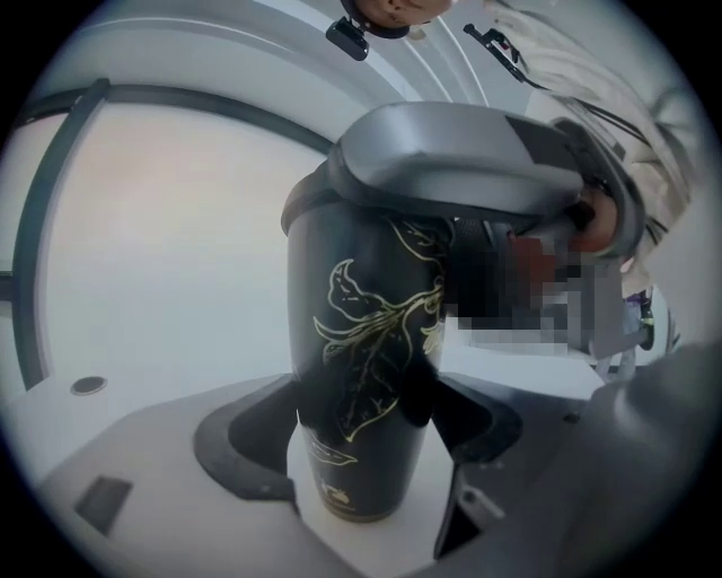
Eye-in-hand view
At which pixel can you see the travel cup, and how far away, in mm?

(x=350, y=340), 73mm

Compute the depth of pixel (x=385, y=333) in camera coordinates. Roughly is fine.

73mm.

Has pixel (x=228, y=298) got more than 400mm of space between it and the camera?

Yes.

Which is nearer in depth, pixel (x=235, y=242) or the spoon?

Not visible.

